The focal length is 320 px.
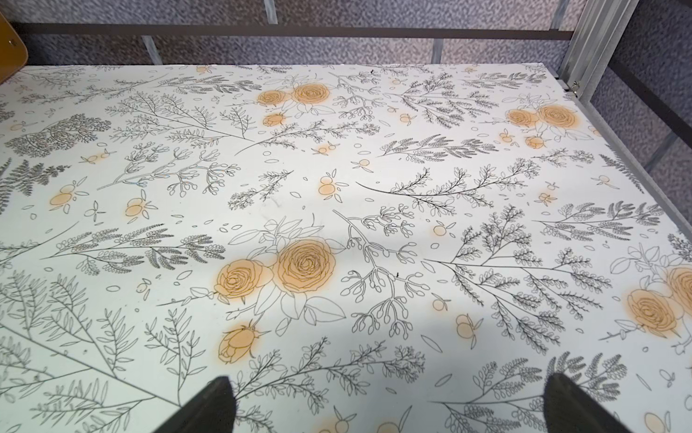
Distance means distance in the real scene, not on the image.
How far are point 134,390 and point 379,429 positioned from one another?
4.87 inches

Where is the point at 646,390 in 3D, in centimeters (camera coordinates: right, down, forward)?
(15.8, 8.6, 14.7)

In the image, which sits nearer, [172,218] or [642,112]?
[172,218]

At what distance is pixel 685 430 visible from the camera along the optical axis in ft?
0.443

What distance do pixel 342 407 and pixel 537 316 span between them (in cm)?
12.2

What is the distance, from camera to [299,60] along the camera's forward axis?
0.427 meters

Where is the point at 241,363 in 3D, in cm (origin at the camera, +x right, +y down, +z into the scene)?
(-5.4, 7.3, 17.7)

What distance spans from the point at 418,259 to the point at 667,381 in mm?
147

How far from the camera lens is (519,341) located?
16.9 cm

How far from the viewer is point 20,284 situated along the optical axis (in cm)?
21.9

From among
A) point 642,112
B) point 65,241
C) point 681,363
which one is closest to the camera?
point 681,363

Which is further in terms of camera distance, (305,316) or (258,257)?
(258,257)

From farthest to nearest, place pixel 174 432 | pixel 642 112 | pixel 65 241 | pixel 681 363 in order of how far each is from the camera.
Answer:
pixel 642 112
pixel 65 241
pixel 681 363
pixel 174 432

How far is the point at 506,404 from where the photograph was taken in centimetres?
15.1

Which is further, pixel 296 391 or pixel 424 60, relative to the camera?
pixel 424 60

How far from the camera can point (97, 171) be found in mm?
281

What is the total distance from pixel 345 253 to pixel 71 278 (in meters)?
0.169

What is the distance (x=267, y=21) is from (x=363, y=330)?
375 millimetres

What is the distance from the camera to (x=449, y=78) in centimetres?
35.8

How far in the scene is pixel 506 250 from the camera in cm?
20.6

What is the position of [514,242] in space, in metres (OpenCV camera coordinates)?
(0.120, 0.017, 0.210)

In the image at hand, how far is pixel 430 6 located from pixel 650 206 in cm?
31.7

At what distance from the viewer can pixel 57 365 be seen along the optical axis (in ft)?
0.608
